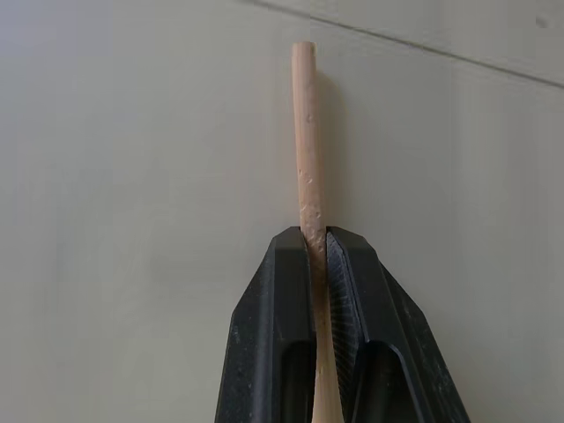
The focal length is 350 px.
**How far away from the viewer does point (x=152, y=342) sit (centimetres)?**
Somewhere near 9.6 centimetres.

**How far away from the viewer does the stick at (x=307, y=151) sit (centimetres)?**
Somewhere near 9.8 centimetres.

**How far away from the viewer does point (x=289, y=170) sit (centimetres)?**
Somewhere near 10.7 centimetres.

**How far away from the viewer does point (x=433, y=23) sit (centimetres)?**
Somewhere near 12.5 centimetres.

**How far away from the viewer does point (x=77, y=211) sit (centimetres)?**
Somewhere near 10.1 centimetres.

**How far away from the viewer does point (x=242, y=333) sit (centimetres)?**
Somewhere near 6.2 centimetres.

